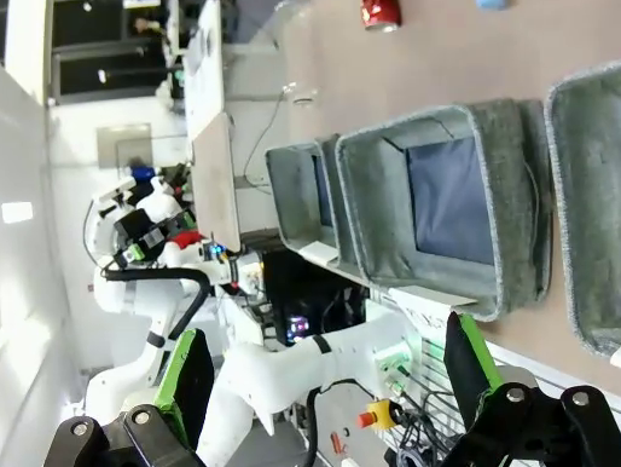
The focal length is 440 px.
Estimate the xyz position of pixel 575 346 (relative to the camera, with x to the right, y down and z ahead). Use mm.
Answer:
(275, 118, 388)

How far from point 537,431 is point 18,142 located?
456.7cm

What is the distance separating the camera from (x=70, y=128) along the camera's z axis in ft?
15.092

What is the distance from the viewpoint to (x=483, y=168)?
360mm

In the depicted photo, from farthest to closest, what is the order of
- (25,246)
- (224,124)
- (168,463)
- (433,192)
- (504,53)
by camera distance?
(25,246), (224,124), (433,192), (504,53), (168,463)

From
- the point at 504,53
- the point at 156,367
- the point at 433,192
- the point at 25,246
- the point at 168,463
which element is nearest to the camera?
the point at 168,463

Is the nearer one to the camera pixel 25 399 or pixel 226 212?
pixel 226 212

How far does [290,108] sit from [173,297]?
546 mm

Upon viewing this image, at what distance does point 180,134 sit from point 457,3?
5.113 m

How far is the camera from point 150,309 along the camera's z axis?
0.755m

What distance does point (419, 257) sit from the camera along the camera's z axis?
59.8 centimetres

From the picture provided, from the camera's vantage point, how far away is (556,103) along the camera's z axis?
278 millimetres

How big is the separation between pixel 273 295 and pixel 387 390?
1.179 m

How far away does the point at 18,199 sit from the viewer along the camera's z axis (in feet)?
11.207

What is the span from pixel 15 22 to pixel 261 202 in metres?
4.193

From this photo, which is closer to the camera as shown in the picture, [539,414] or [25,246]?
[539,414]

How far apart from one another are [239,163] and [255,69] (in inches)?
18.08

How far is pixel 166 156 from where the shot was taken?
16.740 ft

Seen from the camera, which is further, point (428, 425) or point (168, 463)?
point (428, 425)

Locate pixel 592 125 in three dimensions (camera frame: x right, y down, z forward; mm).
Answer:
(226, -87, 294)

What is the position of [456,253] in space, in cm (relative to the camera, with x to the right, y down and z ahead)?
(18.2, 2.5, 52.9)

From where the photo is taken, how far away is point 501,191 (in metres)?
0.368

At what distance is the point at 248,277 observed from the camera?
6.077ft
